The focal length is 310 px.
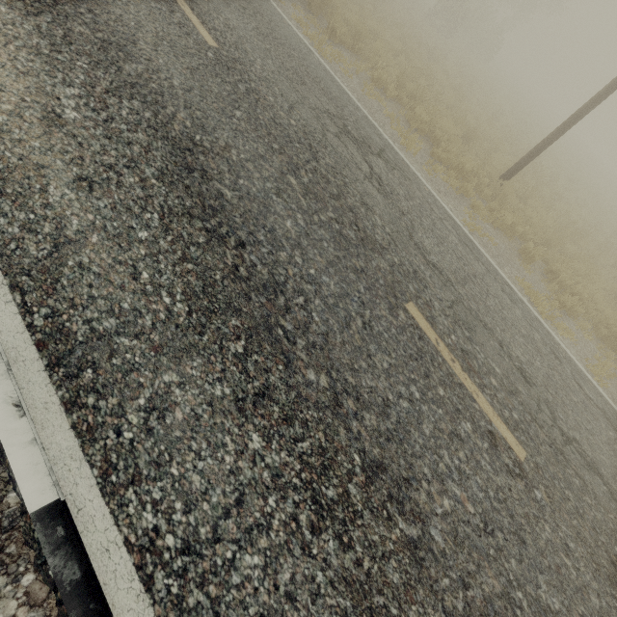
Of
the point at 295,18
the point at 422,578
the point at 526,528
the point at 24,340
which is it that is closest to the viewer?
the point at 24,340

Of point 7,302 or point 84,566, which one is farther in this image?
point 7,302

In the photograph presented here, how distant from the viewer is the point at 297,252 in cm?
352

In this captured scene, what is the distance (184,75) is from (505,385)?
19.9ft

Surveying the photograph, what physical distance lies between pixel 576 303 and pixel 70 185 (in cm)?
973

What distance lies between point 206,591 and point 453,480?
90.4 inches

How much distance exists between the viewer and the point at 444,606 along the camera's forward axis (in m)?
2.35

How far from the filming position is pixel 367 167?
5.60m

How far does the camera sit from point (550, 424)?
4.23m

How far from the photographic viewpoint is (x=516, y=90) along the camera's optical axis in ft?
106

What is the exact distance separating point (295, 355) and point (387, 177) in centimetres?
445

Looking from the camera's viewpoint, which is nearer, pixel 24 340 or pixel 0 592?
pixel 0 592

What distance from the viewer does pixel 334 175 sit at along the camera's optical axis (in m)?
4.79

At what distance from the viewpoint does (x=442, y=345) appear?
3.93m

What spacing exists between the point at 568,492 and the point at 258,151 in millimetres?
5726

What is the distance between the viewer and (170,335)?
242cm

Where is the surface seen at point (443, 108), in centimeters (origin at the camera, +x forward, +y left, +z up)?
(1076, -472, 698)

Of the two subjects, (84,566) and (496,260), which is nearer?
(84,566)

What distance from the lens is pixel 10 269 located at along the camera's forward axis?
85.0 inches

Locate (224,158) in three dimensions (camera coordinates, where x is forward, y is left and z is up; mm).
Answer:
(3732, 1021, 1814)

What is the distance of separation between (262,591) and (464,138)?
13.6 m

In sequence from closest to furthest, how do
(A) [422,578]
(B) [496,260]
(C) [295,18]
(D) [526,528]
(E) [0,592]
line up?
(E) [0,592] < (A) [422,578] < (D) [526,528] < (B) [496,260] < (C) [295,18]

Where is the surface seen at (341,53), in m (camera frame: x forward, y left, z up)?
(9.45, -1.02, 7.81)
